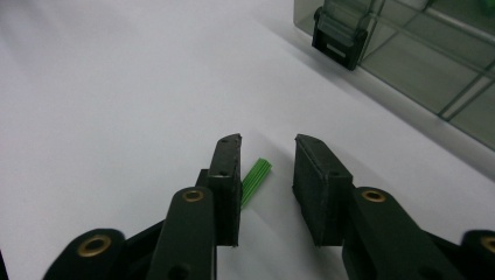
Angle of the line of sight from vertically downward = 28°
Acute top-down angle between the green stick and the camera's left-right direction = 54°
